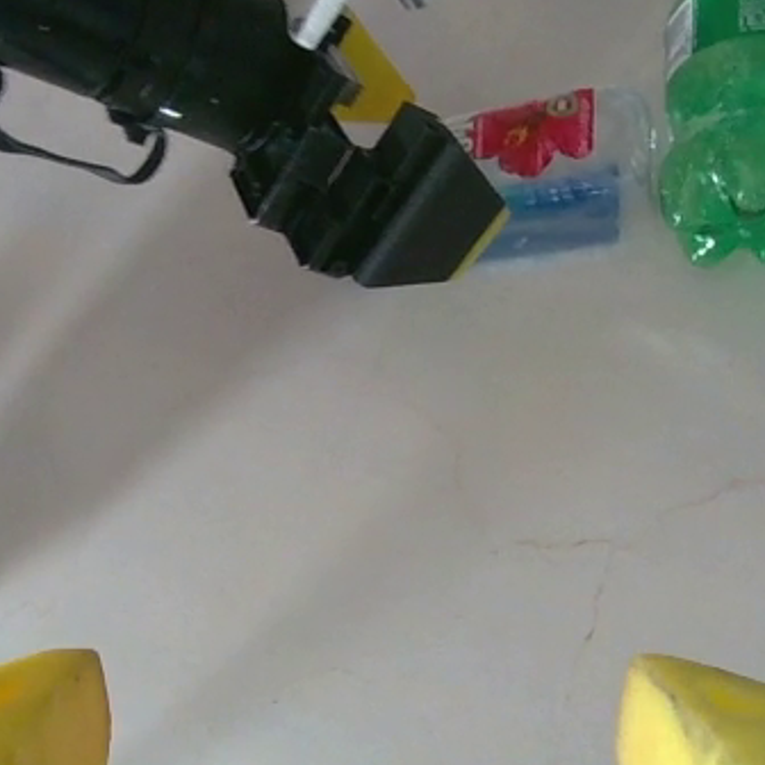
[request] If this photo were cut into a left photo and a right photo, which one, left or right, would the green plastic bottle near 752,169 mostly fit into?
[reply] right
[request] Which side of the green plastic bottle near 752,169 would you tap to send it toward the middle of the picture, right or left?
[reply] right
